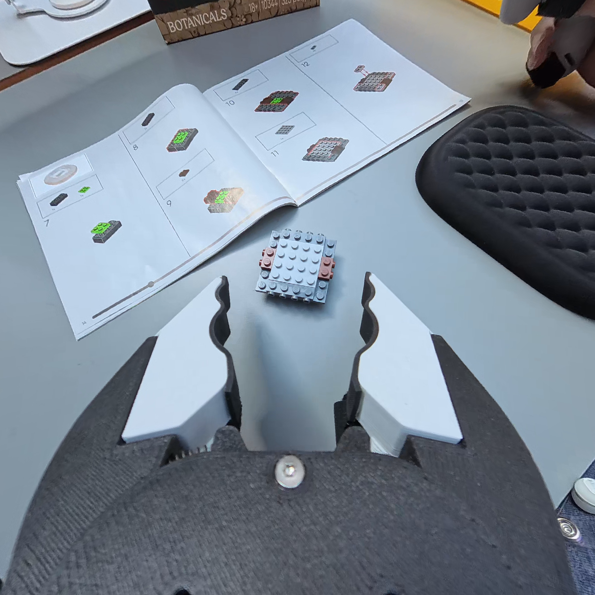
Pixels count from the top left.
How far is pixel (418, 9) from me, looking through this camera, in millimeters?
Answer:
290 mm from the camera.
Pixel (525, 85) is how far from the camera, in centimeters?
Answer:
That's 24.1 cm.
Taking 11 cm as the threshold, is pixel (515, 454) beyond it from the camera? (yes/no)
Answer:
No.
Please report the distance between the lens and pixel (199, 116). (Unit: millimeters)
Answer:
About 227 mm from the camera.
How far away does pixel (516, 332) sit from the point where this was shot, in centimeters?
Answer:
16.5 cm.
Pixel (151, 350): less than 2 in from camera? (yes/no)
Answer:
No.
